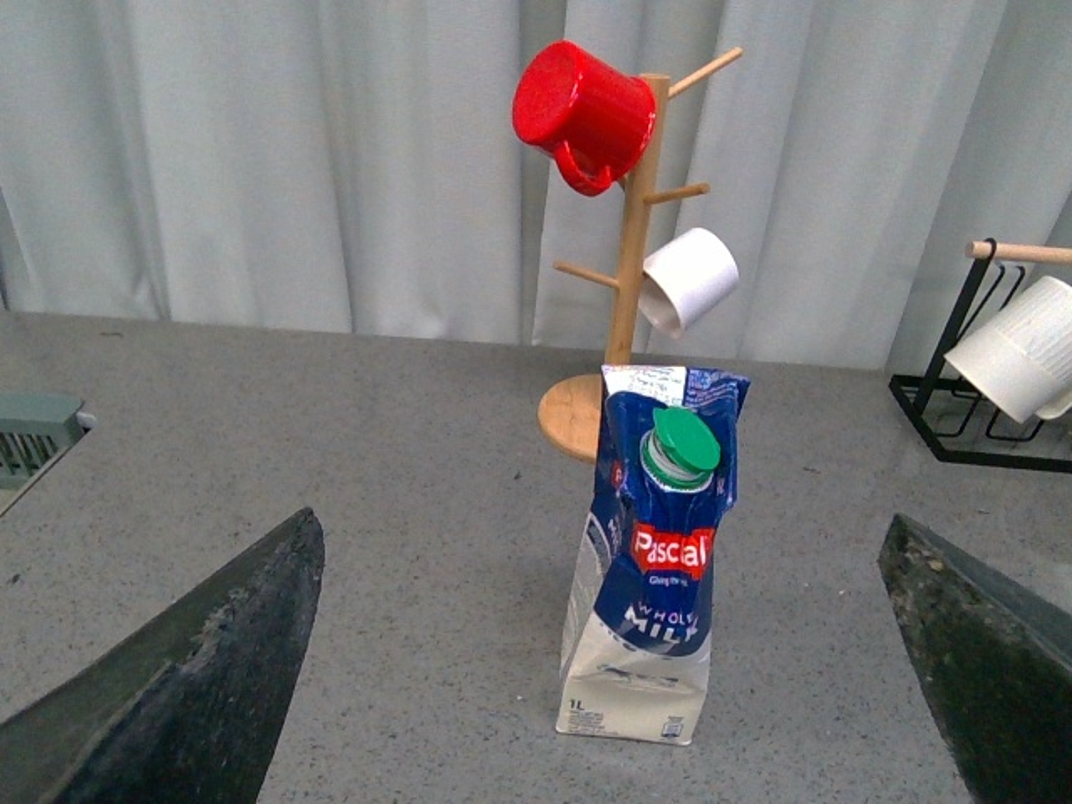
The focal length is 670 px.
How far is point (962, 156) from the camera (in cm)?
62.5
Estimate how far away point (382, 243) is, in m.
0.69
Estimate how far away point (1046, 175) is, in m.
0.61
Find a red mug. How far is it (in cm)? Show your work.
Location: (582, 113)
Edges: (519, 88), (642, 152)
Size in the image = sqrt((642 - 519)**2 + (152 - 88)**2) = 139 px
True size ~ 9.1 cm
Depth = focal length * true size / size in the image = 670 * 9.1 / 139 = 43.9 cm
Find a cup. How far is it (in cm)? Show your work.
Location: (690, 275)
Edges: (643, 314), (725, 244)
Size in the image = sqrt((725 - 643)**2 + (314 - 244)**2) = 108 px
True size ~ 8.6 cm
Depth = focal length * true size / size in the image = 670 * 8.6 / 108 = 53.4 cm
